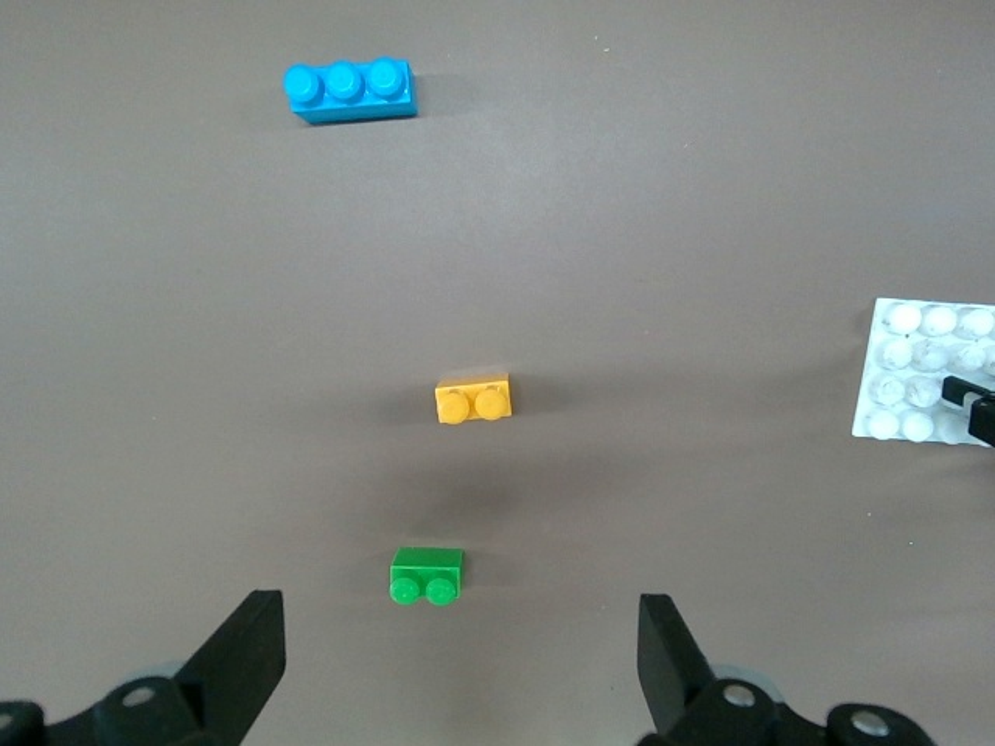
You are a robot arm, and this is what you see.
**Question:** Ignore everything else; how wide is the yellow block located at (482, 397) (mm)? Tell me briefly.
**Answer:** The yellow block located at (482, 397) is roughly 35mm across.

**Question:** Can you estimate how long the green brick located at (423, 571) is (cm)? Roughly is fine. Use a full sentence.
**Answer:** From one end to the other, the green brick located at (423, 571) is roughly 6cm.

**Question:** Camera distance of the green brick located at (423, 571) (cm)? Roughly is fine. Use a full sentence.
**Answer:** The green brick located at (423, 571) is at a depth of 55cm.

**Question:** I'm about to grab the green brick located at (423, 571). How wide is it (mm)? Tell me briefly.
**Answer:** For the green brick located at (423, 571), the width is 45mm.

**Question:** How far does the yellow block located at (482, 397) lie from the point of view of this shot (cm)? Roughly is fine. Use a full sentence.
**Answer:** The yellow block located at (482, 397) appears at a camera distance of 51cm.

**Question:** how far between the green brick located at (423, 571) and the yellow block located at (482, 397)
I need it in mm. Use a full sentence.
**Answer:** The straight-line distance between the green brick located at (423, 571) and the yellow block located at (482, 397) is 172mm.

